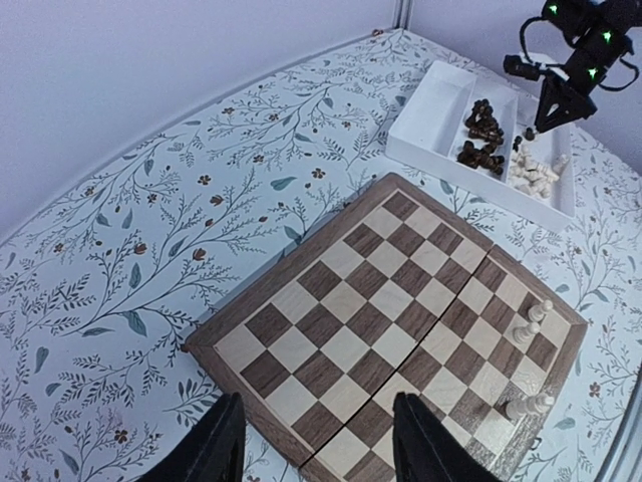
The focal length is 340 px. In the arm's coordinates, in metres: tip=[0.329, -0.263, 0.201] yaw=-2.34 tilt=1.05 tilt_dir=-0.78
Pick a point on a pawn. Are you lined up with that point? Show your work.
Pawn: pixel (538, 311)
Spot straight below the gripper: (313, 430)
Offset right in the picture ~ 0.211 m
Offset up in the picture ~ 0.086 m
Picture right, in the arm's axes = (cos(yaw), sin(yaw)) = (cos(-2.34), sin(-2.34)) = (-0.696, -0.718)
Picture up, in the arm's axes = (-sin(yaw), cos(yaw)) = (0.718, -0.696)
Move = offset right * picture right + offset up * picture up = 0.211 * (-0.696, -0.718) + 0.086 * (0.718, -0.696) = (-0.085, -0.211) m
Target = tip + move = (0.329, -0.263) + (-0.085, -0.211) = (0.244, -0.474) m
Distance to move = sqrt((-0.085)**2 + (-0.211)**2) = 0.227 m
Lined up (within 0.02 m)? 0.227 >= 0.02, so no
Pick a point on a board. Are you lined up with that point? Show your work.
Board: pixel (397, 300)
Spot straight below the gripper: (313, 430)
Offset right in the picture ~ 0.075 m
Offset up in the picture ~ 0.110 m
Picture right, in the arm's axes = (cos(yaw), sin(yaw)) = (cos(-2.34), sin(-2.34)) = (-0.696, -0.718)
Picture up, in the arm's axes = (-sin(yaw), cos(yaw)) = (0.718, -0.696)
Move = offset right * picture right + offset up * picture up = 0.075 * (-0.696, -0.718) + 0.110 * (0.718, -0.696) = (0.027, -0.130) m
Target = tip + move = (0.329, -0.263) + (0.027, -0.130) = (0.356, -0.393) m
Distance to move = sqrt(0.027**2 + (-0.130)**2) = 0.133 m
Lined up (within 0.02 m)? 0.133 >= 0.02, so no
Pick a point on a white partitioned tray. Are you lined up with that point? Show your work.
White partitioned tray: pixel (428, 133)
Spot straight below the gripper: (313, 430)
Offset right in the picture ~ 0.163 m
Offset up in the picture ~ 0.375 m
Picture right, in the arm's axes = (cos(yaw), sin(yaw)) = (cos(-2.34), sin(-2.34)) = (-0.696, -0.718)
Picture up, in the arm's axes = (-sin(yaw), cos(yaw)) = (0.718, -0.696)
Move = offset right * picture right + offset up * picture up = 0.163 * (-0.696, -0.718) + 0.375 * (0.718, -0.696) = (0.156, -0.378) m
Target = tip + move = (0.329, -0.263) + (0.156, -0.378) = (0.485, -0.641) m
Distance to move = sqrt(0.156**2 + (-0.378)**2) = 0.409 m
Lined up (within 0.02 m)? 0.409 >= 0.02, so no
